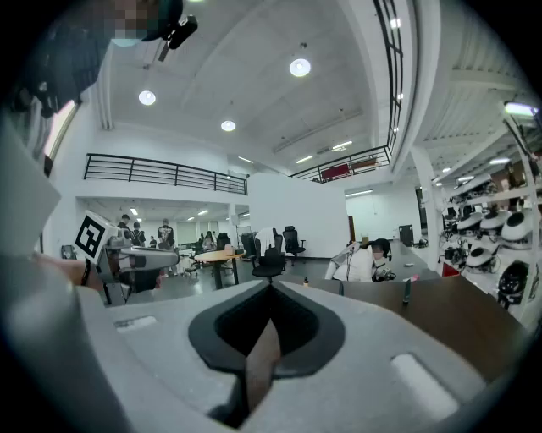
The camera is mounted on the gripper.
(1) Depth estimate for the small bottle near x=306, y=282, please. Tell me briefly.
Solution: Looks like 66cm.
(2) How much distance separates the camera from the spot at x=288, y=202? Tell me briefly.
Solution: Around 428cm.
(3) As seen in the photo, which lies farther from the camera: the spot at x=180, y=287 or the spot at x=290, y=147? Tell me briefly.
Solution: The spot at x=290, y=147, by depth.
